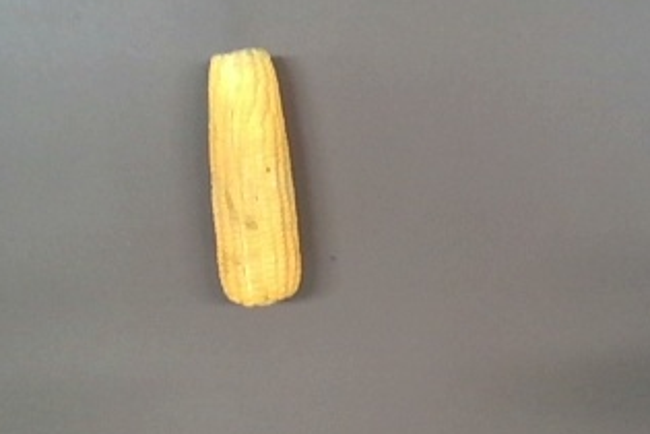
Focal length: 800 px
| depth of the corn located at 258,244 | 47.5cm. |
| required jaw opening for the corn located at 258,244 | 4.9cm. |
